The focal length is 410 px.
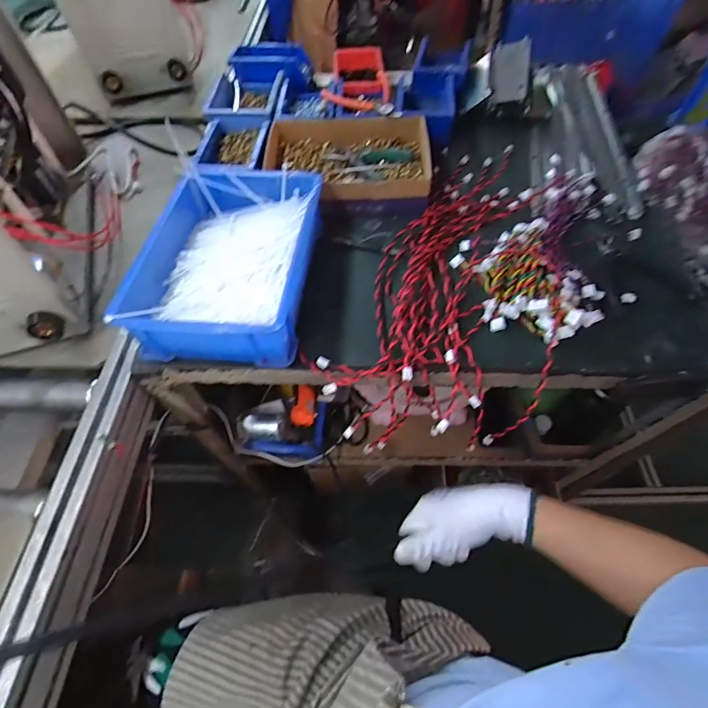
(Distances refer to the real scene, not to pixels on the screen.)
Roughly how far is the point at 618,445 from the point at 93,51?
1.301m

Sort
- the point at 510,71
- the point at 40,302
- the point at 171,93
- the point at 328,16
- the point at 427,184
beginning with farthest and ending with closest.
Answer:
the point at 328,16, the point at 171,93, the point at 510,71, the point at 427,184, the point at 40,302

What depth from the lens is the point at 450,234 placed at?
629 mm

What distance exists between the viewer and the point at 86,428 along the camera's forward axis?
49.2 cm

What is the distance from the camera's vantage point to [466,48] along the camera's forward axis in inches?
32.81

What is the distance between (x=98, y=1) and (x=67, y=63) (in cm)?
53.5

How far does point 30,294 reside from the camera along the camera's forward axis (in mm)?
477

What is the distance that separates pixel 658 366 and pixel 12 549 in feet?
2.523

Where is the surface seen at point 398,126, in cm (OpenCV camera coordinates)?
(7.7, -39.7, 71.1)

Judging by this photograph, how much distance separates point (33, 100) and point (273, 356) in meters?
0.636

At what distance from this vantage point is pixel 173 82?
0.922m

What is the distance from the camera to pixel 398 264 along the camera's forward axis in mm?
597

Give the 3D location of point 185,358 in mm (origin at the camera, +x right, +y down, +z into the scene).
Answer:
(-215, 6, 517)

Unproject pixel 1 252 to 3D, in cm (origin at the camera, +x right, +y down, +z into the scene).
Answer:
(-37.6, -10.8, 43.6)

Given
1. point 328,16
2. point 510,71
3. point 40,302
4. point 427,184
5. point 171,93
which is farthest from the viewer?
point 328,16

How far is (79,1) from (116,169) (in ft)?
1.103

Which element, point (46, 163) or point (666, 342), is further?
point (46, 163)

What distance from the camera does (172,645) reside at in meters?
0.505

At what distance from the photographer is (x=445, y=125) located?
2.384 ft

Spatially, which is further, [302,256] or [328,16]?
[328,16]

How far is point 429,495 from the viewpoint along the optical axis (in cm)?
48.5

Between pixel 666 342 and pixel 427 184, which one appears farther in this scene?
pixel 427 184

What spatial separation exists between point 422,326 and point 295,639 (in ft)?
1.352
